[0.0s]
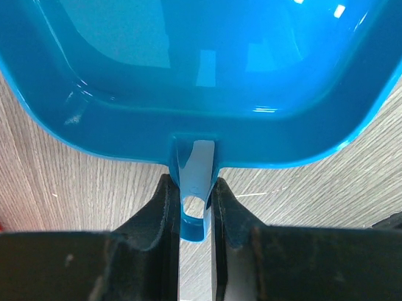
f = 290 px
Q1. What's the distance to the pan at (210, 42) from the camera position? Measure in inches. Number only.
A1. 4.1

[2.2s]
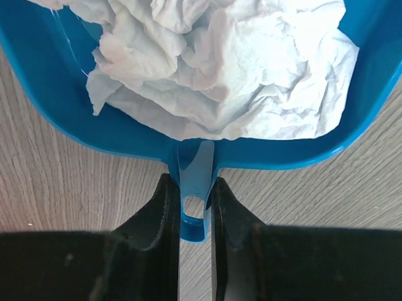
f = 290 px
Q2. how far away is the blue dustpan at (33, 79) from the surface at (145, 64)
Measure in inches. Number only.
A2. 1.6

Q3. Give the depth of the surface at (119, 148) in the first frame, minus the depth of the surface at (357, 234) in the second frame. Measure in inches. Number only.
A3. 3.2

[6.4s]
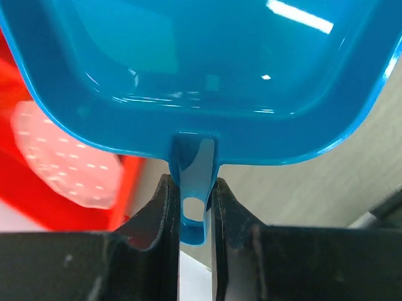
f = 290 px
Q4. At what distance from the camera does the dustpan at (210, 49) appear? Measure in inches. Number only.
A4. 4.5

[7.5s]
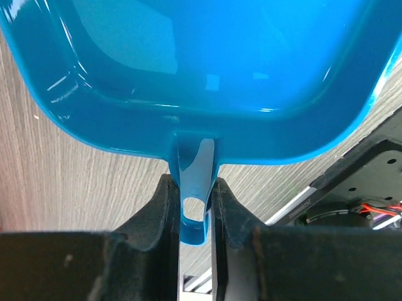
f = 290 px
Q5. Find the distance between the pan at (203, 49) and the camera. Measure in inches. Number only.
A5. 4.6

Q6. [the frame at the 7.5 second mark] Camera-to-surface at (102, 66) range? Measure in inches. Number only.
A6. 4.8

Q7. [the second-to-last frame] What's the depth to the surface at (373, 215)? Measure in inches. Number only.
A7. 12.6

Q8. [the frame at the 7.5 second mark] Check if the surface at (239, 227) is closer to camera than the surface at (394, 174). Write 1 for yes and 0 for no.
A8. 1

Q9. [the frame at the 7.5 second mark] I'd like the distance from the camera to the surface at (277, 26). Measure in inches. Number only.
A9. 4.3

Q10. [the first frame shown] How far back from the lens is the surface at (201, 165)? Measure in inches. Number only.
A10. 4.8

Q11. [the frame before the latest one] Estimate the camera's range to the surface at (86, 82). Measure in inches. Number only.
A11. 4.7

